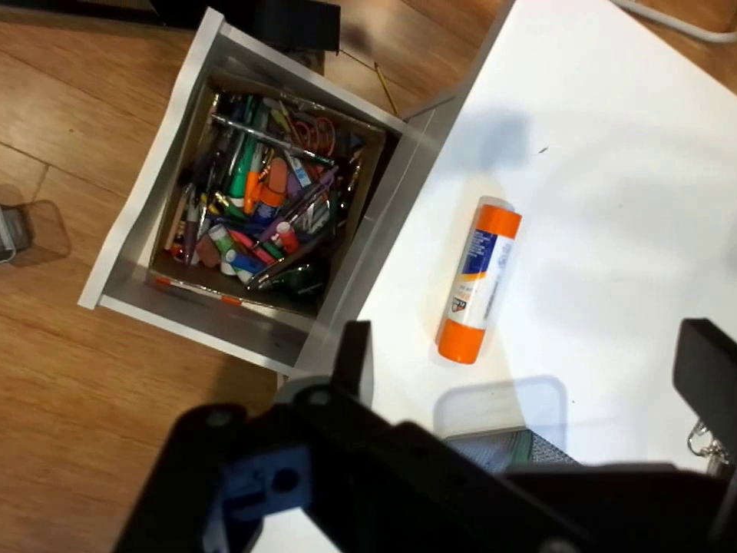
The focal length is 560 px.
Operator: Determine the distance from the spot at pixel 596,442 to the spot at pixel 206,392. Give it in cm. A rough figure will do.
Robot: 87 centimeters.
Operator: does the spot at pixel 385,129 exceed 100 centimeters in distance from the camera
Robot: No.
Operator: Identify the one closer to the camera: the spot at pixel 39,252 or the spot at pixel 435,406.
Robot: The spot at pixel 435,406.
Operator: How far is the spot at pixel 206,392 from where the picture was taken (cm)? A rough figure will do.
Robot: 115 centimeters.
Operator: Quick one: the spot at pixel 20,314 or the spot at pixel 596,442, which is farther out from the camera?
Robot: The spot at pixel 20,314.
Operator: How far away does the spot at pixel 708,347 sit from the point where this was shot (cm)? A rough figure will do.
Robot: 13 centimeters.
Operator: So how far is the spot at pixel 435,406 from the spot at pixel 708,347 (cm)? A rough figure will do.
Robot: 29 centimeters.
